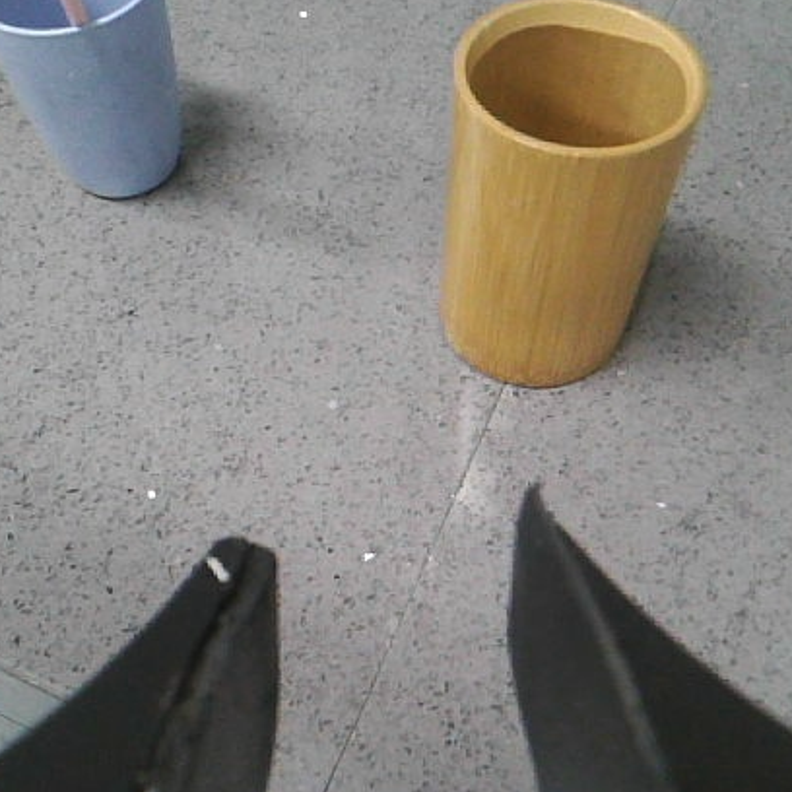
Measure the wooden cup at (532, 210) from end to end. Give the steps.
Physical span: about 14.8 cm
Endpoints: (477, 368), (606, 2)
Span in pixels = sqrt((606 - 477)^2 + (368 - 2)^2) = 388 px
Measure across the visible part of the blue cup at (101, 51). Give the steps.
Physical span: about 7.2 cm
Endpoints: (18, 96), (167, 17)
Span in pixels = sqrt((167 - 18)^2 + (96 - 17)^2) = 169 px
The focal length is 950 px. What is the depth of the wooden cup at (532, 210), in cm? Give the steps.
Depth = focal length * physical span / span in pixels = 950 * 14.8 / 388 = 36.2 cm
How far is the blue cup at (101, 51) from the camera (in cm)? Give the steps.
Depth = focal length * physical span / span in pixels = 950 * 7.2 / 169 = 40.5 cm
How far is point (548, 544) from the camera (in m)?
0.106
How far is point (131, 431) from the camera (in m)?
0.390
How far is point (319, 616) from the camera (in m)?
0.344
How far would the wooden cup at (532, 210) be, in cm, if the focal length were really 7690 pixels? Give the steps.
Depth = focal length * physical span / span in pixels = 7690 * 14.8 / 388 = 293.3 cm
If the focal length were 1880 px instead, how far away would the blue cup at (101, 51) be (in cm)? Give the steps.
Depth = focal length * physical span / span in pixels = 1880 * 7.2 / 169 = 80.1 cm
